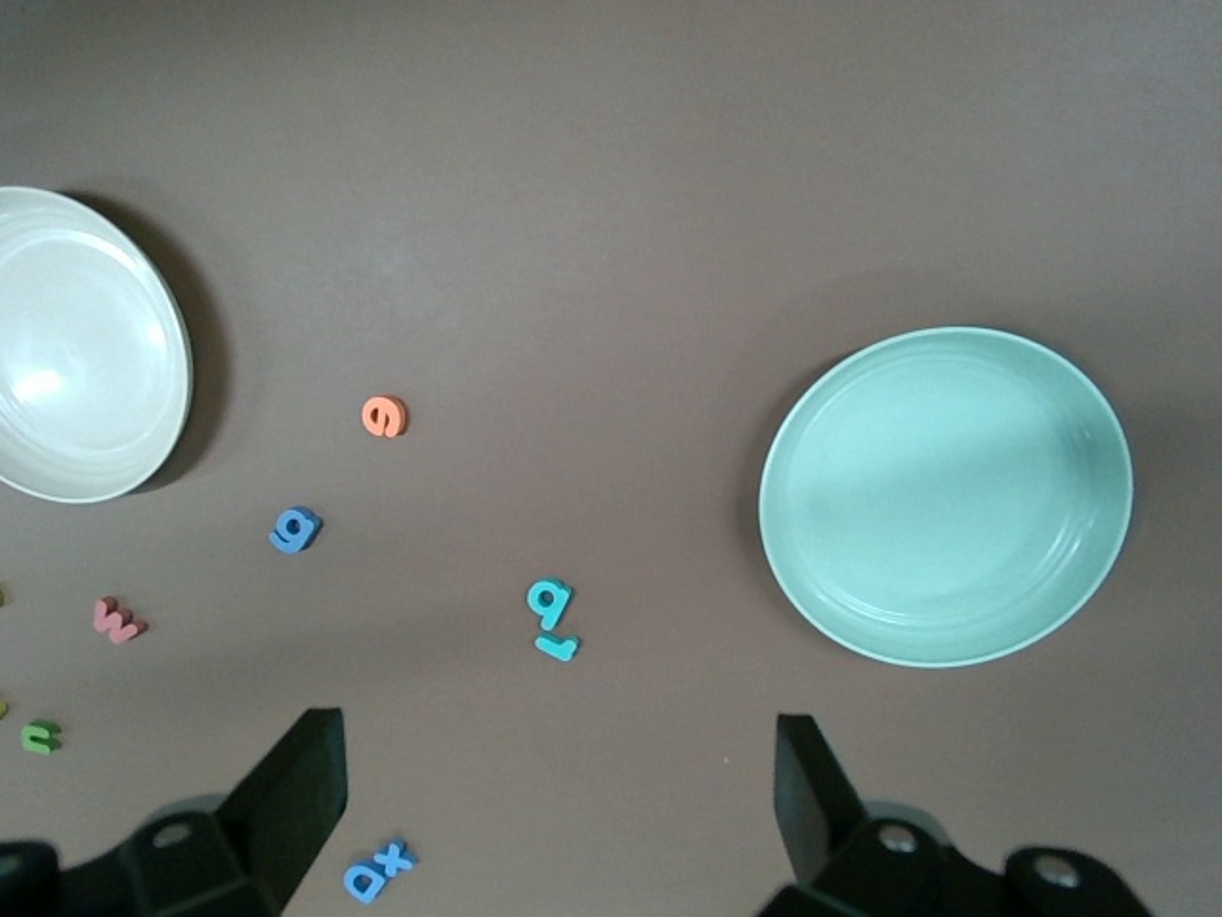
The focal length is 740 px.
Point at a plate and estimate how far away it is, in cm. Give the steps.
Position in the image: (948, 486)
Opposite edges: (760, 496), (1131, 496)
Apparent size = 1131 - 760 = 371 px
True size ≈ 19.7 cm
Depth = focal length · true size / apparent size = 740 · 19.7 / 371 = 39.3 cm
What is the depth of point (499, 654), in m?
0.50
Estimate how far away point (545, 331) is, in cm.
44.2
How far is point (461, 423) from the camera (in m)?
0.46
